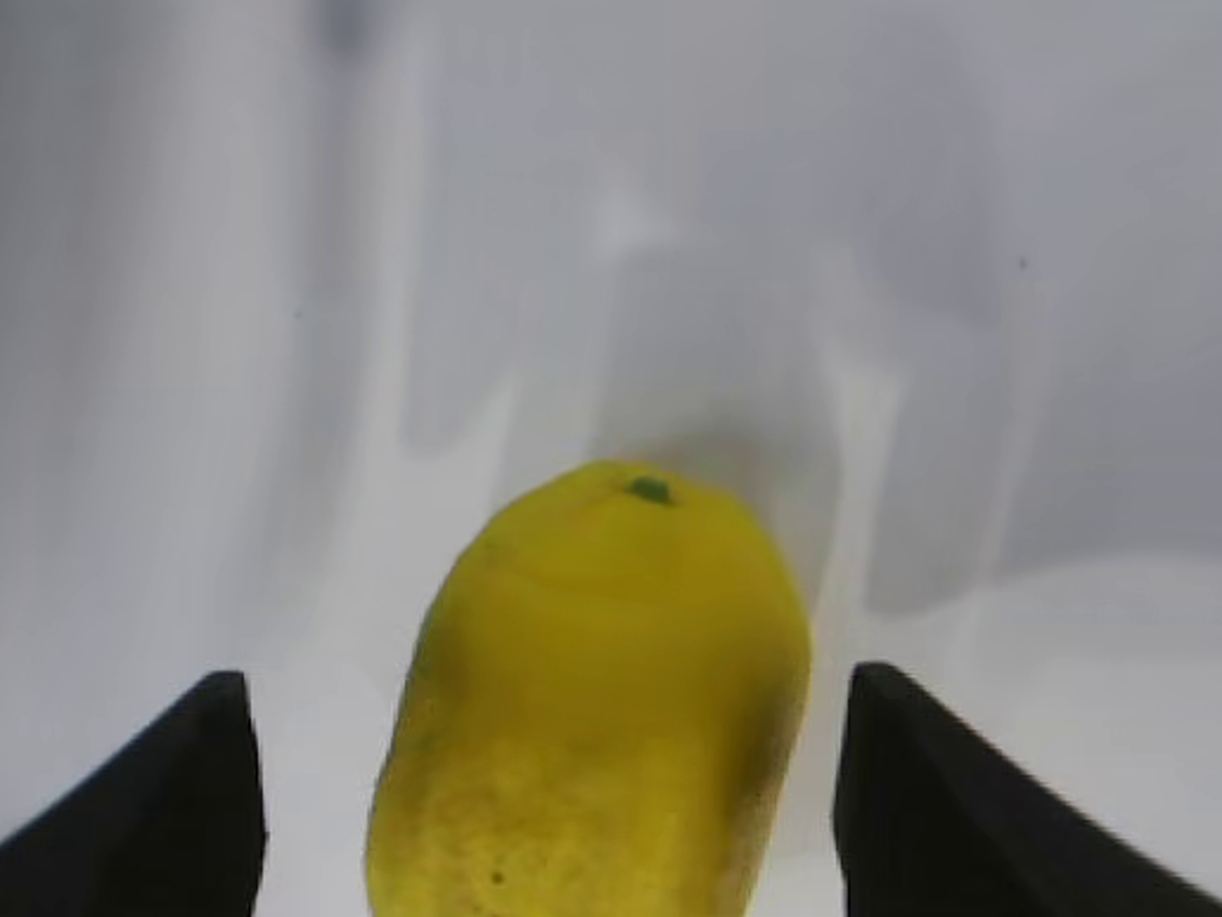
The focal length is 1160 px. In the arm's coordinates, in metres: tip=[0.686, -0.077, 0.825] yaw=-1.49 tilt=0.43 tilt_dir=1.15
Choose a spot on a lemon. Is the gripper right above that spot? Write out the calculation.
Lemon: at (590, 757)
Going straight down, the gripper lands at: (541, 748)
Gap right in the picture ≈ 0.007 m
Gap up in the picture ≈ 0.002 m
Picture right, in the arm's axes = (cos(yaw), sin(yaw)) = (cos(-1.49), sin(-1.49)) = (0.081, -0.997)
Picture up, in the arm's axes = (-sin(yaw), cos(yaw)) = (0.997, 0.081)
Move = gap right × picture right + gap up × picture up = 0.007 × (0.081, -0.997) + 0.002 × (0.997, 0.081) = (0.003, -0.007) m
Target = tip + move = (0.686, -0.077) + (0.003, -0.007) = (0.689, -0.084) m
Length of the move = √(0.003² + (-0.007)²) = 0.008 m
Lined up (within 0.02 m)? 0.008 < 0.02, so yes
